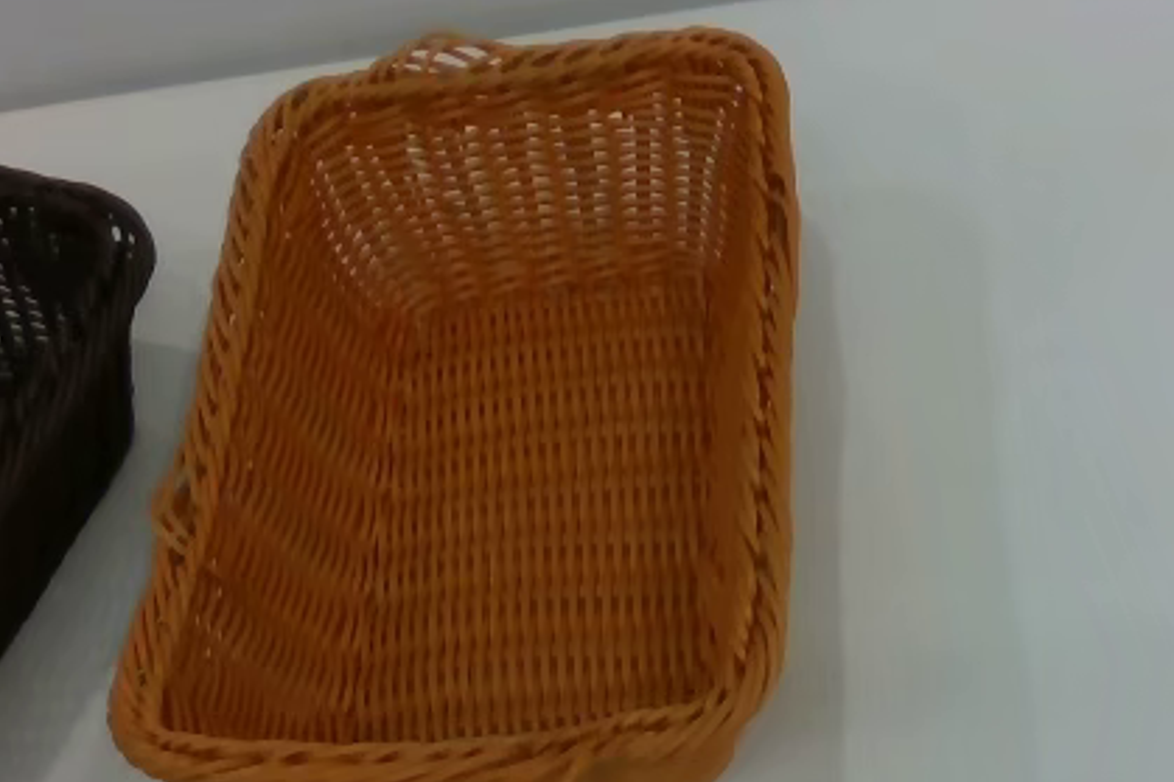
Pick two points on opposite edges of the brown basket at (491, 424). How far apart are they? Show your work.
Actual size ≈ 20.4 cm
Opposite edges: (190, 417), (789, 437)
Apparent size = sqrt((789 - 190)^2 + (437 - 417)^2) = 599 px
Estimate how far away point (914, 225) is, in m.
0.692
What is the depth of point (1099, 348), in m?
0.645
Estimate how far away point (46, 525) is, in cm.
64.6
